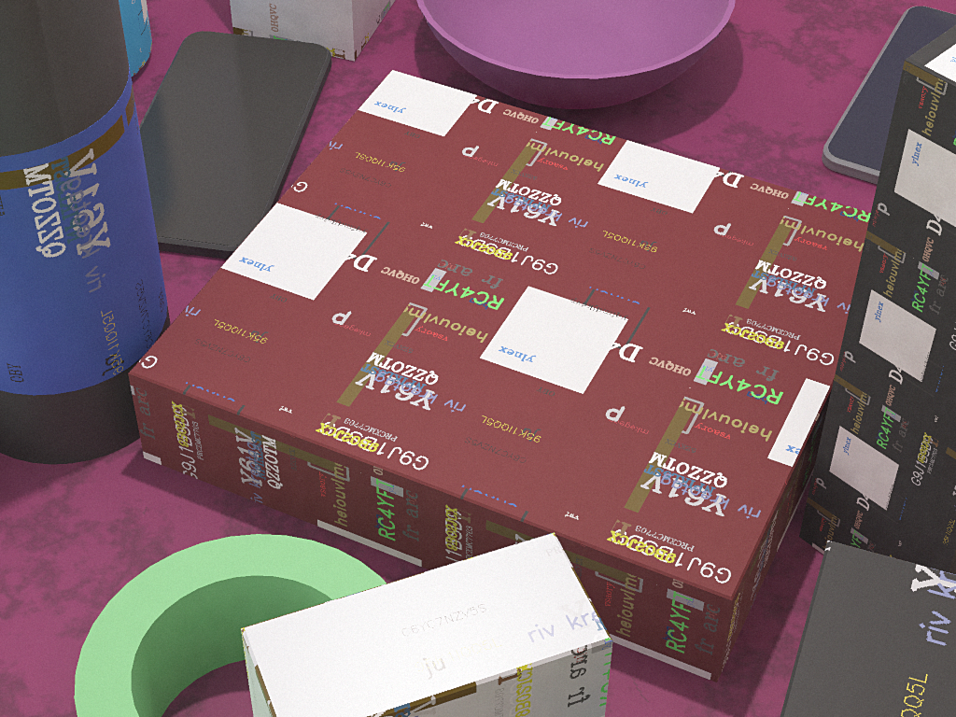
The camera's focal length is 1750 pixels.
camera depth of the box located at (522, 358):
0.669 m.
spatial distance the box located at (522, 358) to the spot at (768, 406):
0.094 m.
the phone located at (226, 135) depth estimate:
0.829 m.
the spot at (461, 372) / the phone located at (226, 135) distance:
0.229 m.
